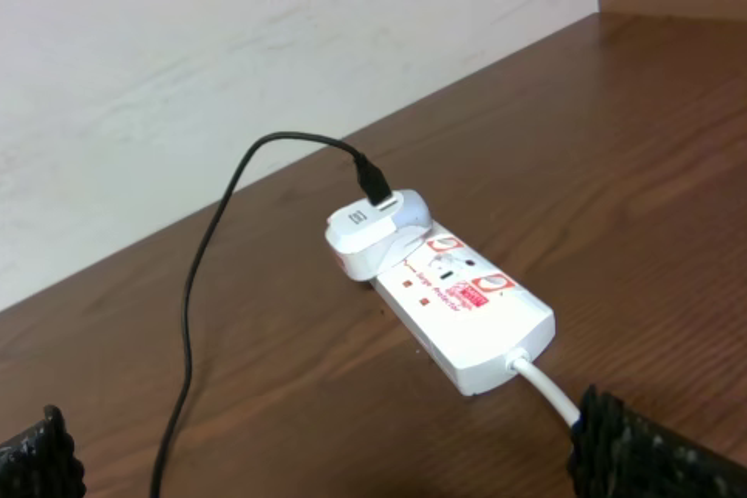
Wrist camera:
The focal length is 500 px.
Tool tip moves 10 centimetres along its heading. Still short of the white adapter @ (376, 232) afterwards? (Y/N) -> Y.
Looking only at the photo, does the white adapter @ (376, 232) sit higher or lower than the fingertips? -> Higher.
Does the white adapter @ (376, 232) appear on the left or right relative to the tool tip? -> Right.
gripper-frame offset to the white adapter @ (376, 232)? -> 3.9 centimetres to the right, 3.7 centimetres down, 23.1 centimetres forward.
